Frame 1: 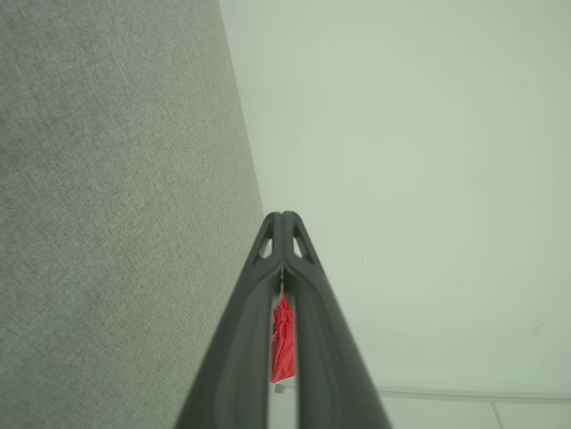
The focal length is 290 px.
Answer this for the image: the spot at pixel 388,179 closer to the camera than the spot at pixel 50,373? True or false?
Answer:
false
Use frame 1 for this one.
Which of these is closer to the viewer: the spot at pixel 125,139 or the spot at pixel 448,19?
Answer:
the spot at pixel 125,139
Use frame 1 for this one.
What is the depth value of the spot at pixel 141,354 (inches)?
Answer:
roughly 7.9 in
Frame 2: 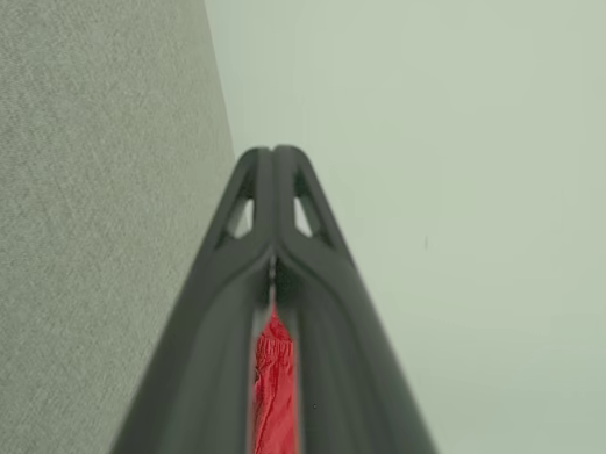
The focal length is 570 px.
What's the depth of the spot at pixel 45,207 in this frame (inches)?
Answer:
roughly 8.6 in
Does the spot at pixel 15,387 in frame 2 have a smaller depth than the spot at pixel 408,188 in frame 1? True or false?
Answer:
true
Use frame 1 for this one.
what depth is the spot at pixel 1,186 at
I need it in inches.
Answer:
roughly 4.3 in
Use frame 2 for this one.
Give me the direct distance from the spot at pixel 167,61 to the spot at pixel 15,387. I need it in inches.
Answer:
roughly 7.8 in
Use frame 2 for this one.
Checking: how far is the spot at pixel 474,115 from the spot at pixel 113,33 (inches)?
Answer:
roughly 17.7 in
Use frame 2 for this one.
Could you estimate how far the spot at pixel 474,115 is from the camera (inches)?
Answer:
roughly 24.2 in
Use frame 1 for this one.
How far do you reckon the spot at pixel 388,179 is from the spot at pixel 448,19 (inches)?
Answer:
roughly 11.1 in
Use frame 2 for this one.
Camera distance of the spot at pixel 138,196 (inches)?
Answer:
roughly 11.8 in
